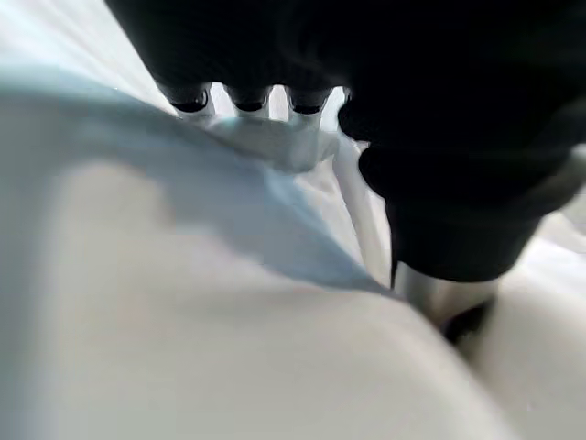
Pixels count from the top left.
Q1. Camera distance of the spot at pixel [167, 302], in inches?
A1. It's about 3.1 in away.

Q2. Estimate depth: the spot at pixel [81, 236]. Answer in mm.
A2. Maybe 90 mm.

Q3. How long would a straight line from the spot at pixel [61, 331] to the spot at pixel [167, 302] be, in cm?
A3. Around 2.5 cm.

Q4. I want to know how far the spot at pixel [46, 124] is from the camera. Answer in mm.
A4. 116 mm or so.

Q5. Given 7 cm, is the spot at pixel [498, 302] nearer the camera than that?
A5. no

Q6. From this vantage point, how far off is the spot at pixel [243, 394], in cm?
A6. I'd estimate 6.4 cm.

